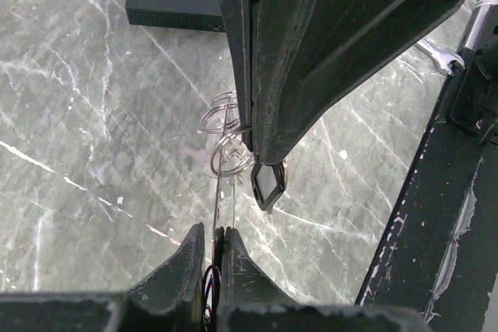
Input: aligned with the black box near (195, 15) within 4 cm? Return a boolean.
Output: False
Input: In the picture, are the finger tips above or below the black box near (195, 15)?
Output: Below.
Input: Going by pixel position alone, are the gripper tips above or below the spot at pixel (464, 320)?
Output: Above.
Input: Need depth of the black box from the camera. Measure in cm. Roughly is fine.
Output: 39 cm.
